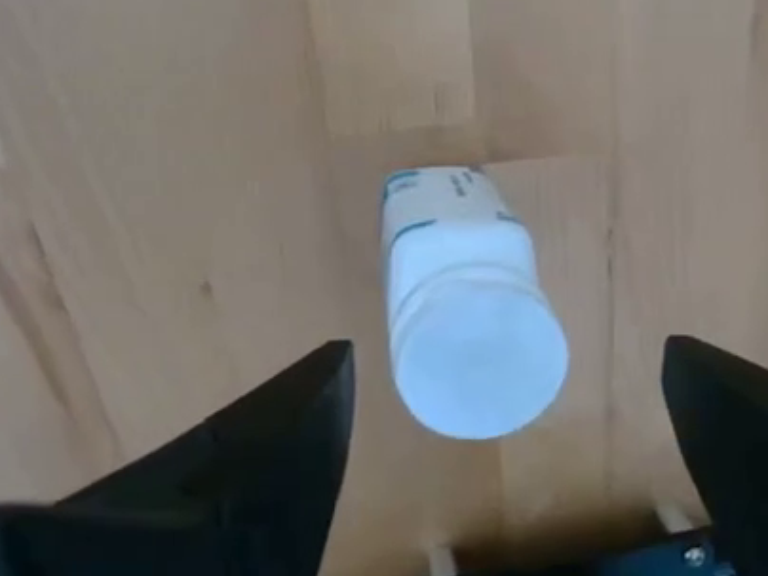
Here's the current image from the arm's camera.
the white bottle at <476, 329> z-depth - 13 cm
